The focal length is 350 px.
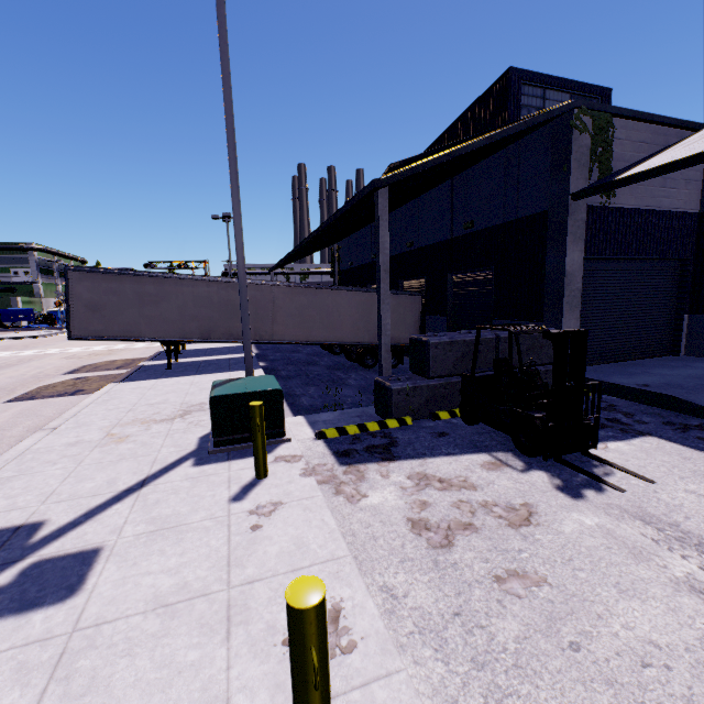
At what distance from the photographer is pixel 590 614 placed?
314 cm

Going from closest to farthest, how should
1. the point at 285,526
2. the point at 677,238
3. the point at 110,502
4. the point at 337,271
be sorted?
the point at 285,526 → the point at 110,502 → the point at 677,238 → the point at 337,271

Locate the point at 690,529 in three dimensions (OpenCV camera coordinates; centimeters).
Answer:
(403, 212, 419)

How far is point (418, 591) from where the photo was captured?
11.3ft

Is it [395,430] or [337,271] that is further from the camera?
[337,271]

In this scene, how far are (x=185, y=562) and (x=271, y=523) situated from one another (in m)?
0.99

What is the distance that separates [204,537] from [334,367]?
1404 cm

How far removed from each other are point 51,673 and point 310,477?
326 cm

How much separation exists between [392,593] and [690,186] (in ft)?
52.4

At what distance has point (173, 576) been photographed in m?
3.55

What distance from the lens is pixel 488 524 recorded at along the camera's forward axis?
4418 mm

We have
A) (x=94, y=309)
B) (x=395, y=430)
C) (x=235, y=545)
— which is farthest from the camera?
(x=94, y=309)

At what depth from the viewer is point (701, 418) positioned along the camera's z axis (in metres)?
7.71

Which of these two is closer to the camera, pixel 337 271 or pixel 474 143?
pixel 474 143

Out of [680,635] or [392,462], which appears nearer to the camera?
[680,635]

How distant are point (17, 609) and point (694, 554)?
267 inches

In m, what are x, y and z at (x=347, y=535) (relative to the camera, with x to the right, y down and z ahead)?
(-0.06, 2.24, 4.30)

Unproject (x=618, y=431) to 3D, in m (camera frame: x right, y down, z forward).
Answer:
(5.42, 1.62, 7.15)

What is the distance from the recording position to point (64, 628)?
3018 mm

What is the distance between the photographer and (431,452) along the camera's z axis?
650 cm

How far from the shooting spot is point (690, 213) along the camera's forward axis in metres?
12.0

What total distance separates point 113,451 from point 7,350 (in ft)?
98.1

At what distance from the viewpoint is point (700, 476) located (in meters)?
5.35
